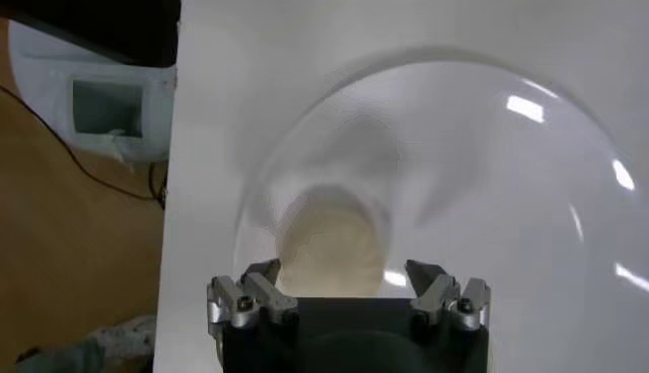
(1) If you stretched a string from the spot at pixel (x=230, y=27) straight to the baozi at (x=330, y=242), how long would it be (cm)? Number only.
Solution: 19.3
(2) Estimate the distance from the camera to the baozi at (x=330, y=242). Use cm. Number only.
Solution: 23.8
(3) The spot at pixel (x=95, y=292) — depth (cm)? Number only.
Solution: 100.3
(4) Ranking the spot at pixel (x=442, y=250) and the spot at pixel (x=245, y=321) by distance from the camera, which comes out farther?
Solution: spot at pixel (x=442, y=250)
